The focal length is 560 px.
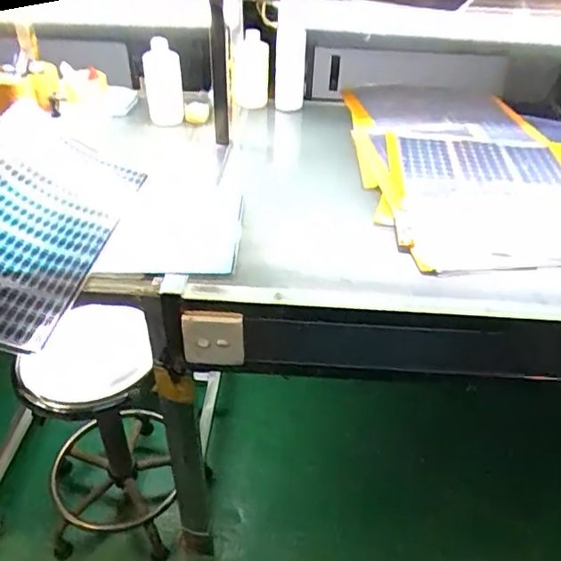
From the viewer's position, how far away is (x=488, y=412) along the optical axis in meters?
1.498

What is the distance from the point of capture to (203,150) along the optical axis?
1.333m

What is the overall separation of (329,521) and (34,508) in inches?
32.35

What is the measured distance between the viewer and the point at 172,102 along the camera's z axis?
136.2 cm

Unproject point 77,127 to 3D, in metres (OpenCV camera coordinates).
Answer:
(-0.518, -0.389, 1.417)

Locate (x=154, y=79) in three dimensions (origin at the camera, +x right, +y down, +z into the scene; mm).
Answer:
(-298, -474, 1316)

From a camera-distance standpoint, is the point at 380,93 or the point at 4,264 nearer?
the point at 4,264

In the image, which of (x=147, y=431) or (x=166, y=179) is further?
(x=147, y=431)

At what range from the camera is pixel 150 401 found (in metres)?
1.484

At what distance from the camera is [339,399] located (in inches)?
63.33

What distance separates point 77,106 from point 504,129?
107.1 centimetres

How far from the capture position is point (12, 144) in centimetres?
145.9

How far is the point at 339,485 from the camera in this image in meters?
1.668

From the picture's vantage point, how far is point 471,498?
158.3 centimetres

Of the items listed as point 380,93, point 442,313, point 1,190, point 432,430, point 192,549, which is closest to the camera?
point 442,313

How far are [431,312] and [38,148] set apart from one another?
1.132 meters

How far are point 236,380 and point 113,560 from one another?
0.566 metres

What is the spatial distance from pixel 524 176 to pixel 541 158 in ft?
0.340

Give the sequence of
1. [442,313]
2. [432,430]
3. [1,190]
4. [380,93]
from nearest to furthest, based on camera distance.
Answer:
[442,313] < [1,190] < [380,93] < [432,430]

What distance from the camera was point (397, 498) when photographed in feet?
5.363

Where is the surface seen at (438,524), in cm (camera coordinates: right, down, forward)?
(46.2, 71.4, 162.7)

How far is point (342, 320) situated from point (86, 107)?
101.1 centimetres

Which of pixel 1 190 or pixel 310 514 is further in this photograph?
pixel 310 514
